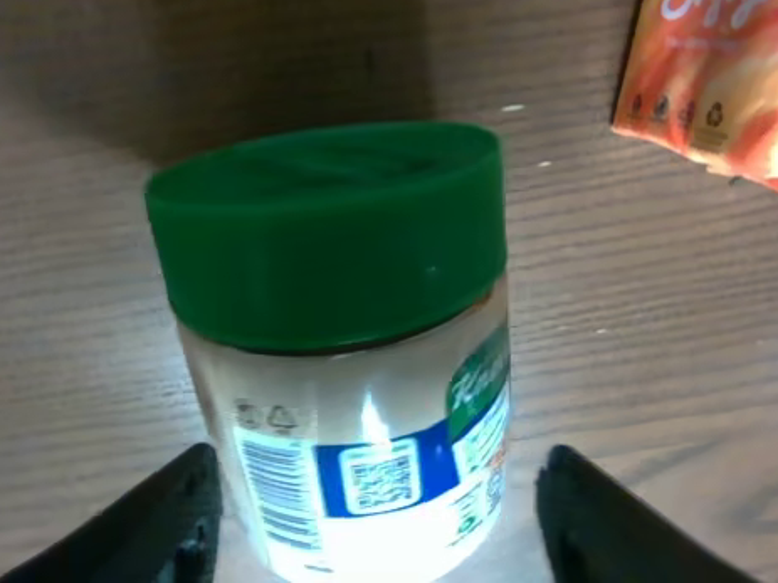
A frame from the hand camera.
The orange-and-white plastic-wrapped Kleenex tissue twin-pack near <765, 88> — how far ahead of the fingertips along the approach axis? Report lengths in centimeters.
3.1 centimeters

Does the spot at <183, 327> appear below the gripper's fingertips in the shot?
no

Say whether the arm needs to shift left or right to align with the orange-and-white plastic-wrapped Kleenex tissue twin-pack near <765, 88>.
right

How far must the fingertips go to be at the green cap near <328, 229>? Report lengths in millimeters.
46 millimeters

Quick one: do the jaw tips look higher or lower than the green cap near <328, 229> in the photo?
lower

